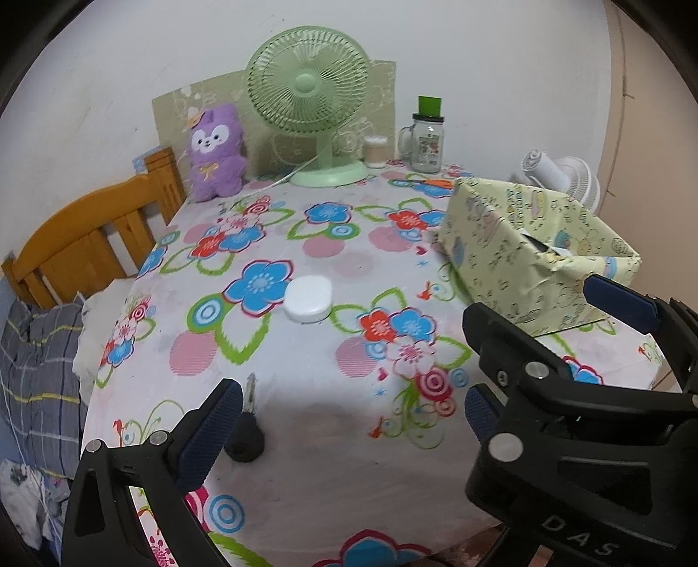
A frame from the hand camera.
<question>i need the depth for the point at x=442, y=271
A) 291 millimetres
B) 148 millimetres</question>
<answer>A</answer>
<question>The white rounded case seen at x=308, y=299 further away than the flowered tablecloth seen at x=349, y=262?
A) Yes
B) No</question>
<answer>B</answer>
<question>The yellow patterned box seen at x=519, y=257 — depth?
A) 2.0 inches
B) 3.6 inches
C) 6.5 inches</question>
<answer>C</answer>
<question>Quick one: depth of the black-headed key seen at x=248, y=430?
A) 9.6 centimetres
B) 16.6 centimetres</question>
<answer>B</answer>
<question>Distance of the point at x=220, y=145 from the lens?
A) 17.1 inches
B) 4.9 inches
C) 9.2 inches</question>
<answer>A</answer>
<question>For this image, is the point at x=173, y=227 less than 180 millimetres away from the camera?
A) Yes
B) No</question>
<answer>B</answer>
